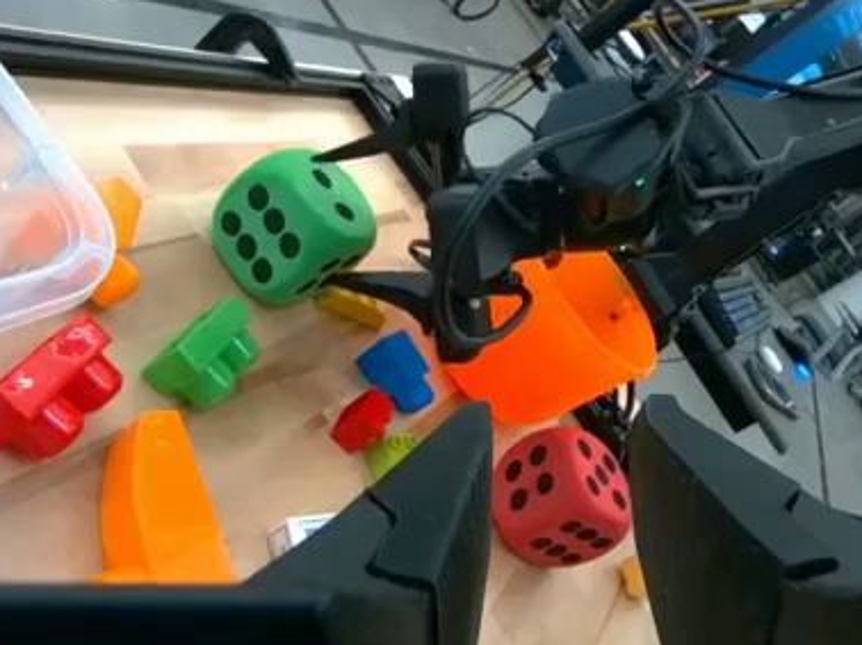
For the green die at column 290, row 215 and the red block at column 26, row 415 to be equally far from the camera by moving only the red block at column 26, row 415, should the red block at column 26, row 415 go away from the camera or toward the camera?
away from the camera

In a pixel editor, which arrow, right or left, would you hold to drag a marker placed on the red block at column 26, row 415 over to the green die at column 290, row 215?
right

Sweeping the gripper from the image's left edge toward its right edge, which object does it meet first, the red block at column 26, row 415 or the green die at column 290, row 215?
the red block

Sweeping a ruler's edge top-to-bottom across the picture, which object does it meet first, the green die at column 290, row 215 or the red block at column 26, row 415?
the green die

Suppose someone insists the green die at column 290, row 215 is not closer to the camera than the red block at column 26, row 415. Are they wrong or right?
right

